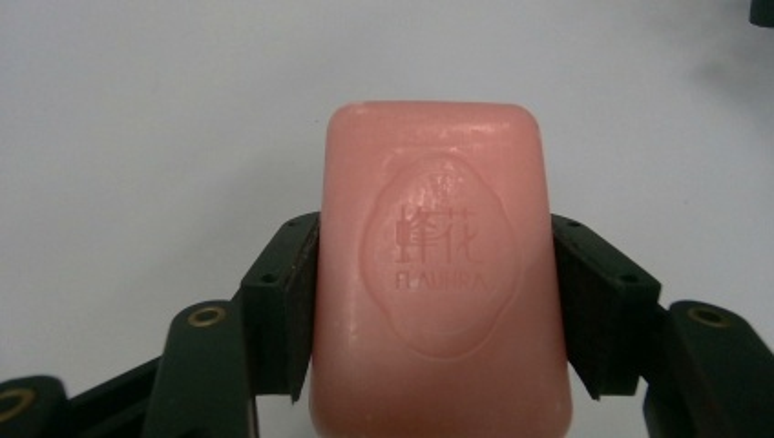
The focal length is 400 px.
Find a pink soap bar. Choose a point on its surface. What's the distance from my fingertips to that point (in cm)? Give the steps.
Where the fingertips would meet: at (420, 245), depth ≈ 11.4 cm
Pink soap bar: at (439, 360), depth ≈ 7.1 cm
Forward = object depth − fingertip depth = 7.1 − 11.4 = -4.3 cm
Right of the fingertips ≈ 0.0 cm
Down from the fingertips ≈ 1.8 cm
Straight-line distance = √(forward² + right² + down²) = √((-4.3)² + 0.0² + 1.8²) = 4.7 cm
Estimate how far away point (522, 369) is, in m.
0.07
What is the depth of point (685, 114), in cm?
19.6
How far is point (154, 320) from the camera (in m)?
0.15
